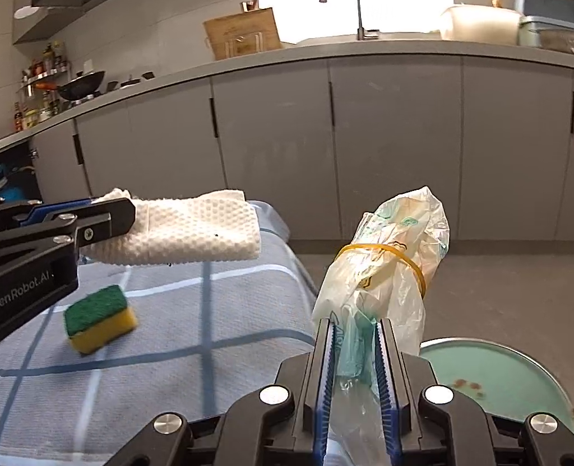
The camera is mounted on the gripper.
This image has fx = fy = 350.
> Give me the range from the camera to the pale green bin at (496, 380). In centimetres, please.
About 31.6cm.
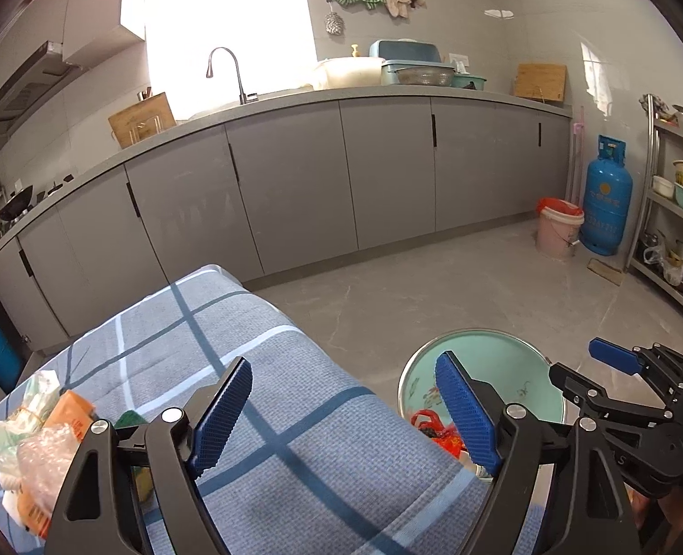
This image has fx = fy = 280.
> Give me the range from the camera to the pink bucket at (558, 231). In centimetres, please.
About 104.1cm.
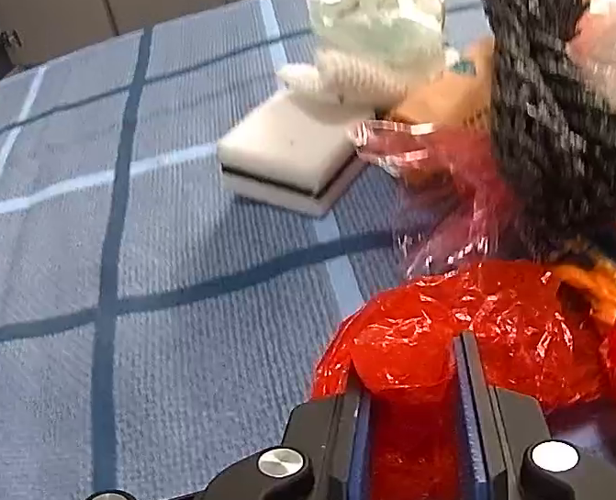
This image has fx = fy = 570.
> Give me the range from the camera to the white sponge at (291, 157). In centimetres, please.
About 24.1cm.
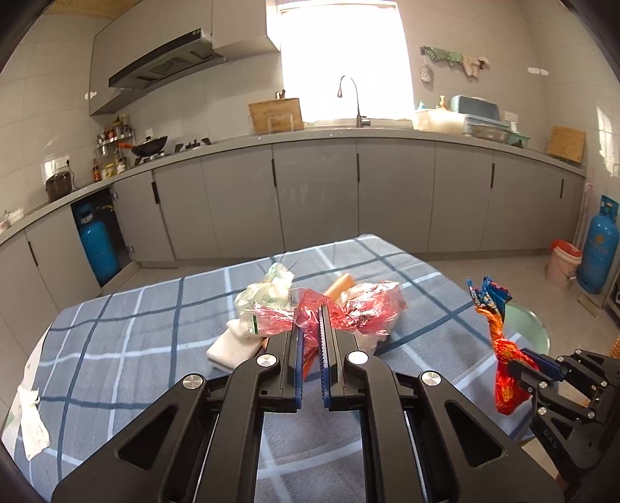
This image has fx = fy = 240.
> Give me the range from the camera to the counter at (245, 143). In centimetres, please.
About 112.6cm.
